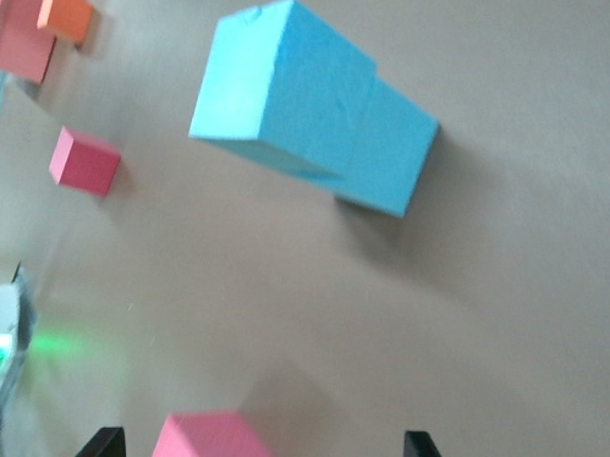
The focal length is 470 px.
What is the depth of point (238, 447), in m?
0.320
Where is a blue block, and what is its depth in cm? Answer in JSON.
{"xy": [285, 92], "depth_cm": 19.9}
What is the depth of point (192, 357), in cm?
41.6
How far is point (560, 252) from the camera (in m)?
0.216
